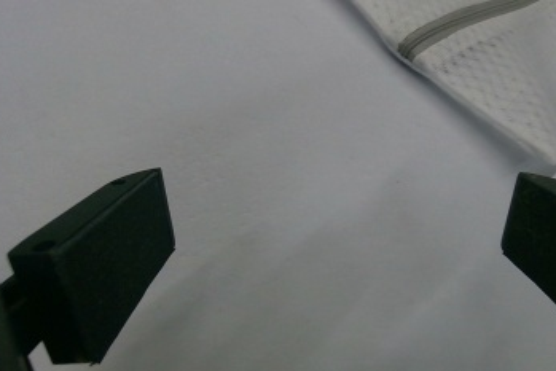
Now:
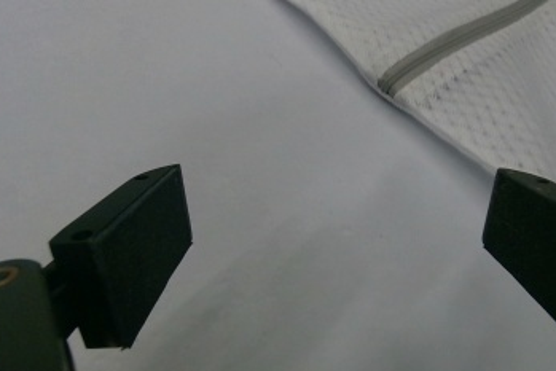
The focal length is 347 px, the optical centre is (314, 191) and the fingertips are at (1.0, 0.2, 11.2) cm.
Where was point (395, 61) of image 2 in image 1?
[416, 28]
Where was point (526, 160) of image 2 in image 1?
[535, 120]
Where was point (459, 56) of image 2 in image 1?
[474, 29]
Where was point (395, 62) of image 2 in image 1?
[416, 29]
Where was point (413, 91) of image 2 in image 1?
[431, 56]
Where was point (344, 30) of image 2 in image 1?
out of view
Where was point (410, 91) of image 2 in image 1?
[428, 55]
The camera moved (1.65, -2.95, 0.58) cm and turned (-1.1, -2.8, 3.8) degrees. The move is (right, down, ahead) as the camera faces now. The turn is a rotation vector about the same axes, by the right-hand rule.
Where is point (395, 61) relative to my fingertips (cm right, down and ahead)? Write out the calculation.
In image 1: (416, 28)
Lens distortion: small
With the camera's turn undone = (416, 28) rotated by (1.1, 2.8, -3.8) degrees = (424, 10)
Shift in y = 10 - 61 = -51 px
Pixels from centre = 10 - 191 = -181 px
Depth = (focal length · move down - pixels from centre · move ahead) / shift = (347 · (-2.95) - (-181) · 0.58) / (-51) = (-1023.65 - (-104.98)) / (-51) = -918.67 / (-51) = 18.0 cm
Right of the camera = (x - centre x) · depth / focal length = (395 - 314) · 18.0 / 347 = 4.2 cm
Down from the camera = (y - centre y) · depth / focal length = (61 - 191) · 18.0 / 347 = -6.7 cm
From the fingertips = (right, down, depth) - fingertips = (4.2, -6.7, 18.0) - (1.0, 0.2, 11.2) = (3.2, -6.9, 6.8) cm
Is that point where the fingertips would close? no
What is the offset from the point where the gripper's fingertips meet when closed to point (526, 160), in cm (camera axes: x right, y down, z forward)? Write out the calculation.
In image 1: (535, 120)
Lens distortion: small
With the camera's turn undone = (535, 120) rotated by (1.1, 2.8, -3.8) degrees = (555, 95)
Shift in y = 95 - 160 = -65 px
Pixels from centre = 95 - 191 = -96 px
Depth = (focal length · move down - pixels from centre · move ahead) / shift = (347 · (-2.95) - (-96) · 0.58) / (-65) = (-1023.65 - (-55.68)) / (-65) = -967.97 / (-65) = 14.9 cm
Right of the camera = (x - centre x) · depth / focal length = (526 - 314) · 14.9 / 347 = 9.1 cm
Down from the camera = (y - centre y) · depth / focal length = (160 - 191) · 14.9 / 347 = -1.3 cm
From the fingertips = (right, down, depth) - fingertips = (9.1, -1.3, 14.9) - (1.0, 0.2, 11.2) = (8.1, -1.5, 3.7) cm
Is that point where the fingertips would close? no
